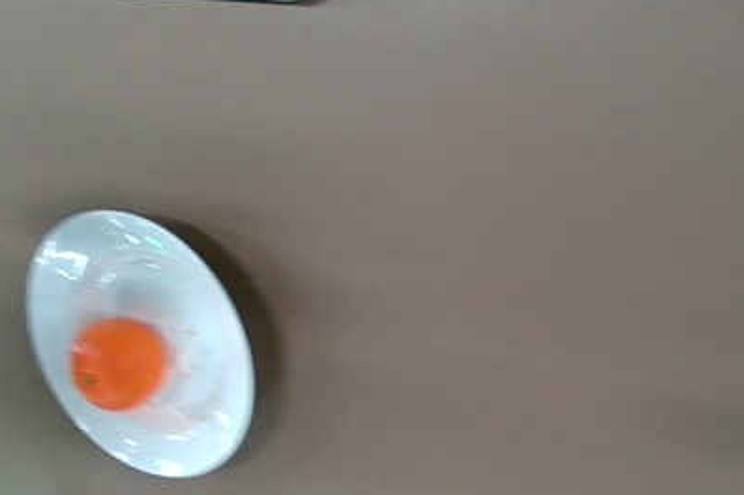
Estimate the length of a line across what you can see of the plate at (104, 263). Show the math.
Real span ~ 22.4 cm
Edge pixels: (77, 217), (205, 473)
Apparent span = sqrt((205 - 77)**2 + (473 - 217)**2) = 286 px
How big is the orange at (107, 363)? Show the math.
Real span ~ 7.2 cm
Edge pixels: (72, 363), (167, 363)
Apparent span = 167 - 72 = 95 px
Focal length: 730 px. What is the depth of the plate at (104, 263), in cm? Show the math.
Depth = focal length * real span / apparent span = 730 * 22.4 / 286 = 57.2 cm
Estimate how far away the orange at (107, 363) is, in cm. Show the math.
Depth = focal length * real span / apparent span = 730 * 7.2 / 95 = 55.3 cm
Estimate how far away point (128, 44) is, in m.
0.528
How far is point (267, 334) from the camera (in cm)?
56.3
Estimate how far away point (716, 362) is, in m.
0.434
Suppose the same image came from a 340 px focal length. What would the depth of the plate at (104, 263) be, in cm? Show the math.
Depth = focal length * real span / apparent span = 340 * 22.4 / 286 = 26.6 cm
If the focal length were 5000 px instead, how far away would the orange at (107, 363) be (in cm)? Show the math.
Depth = focal length * real span / apparent span = 5000 * 7.2 / 95 = 378.9 cm
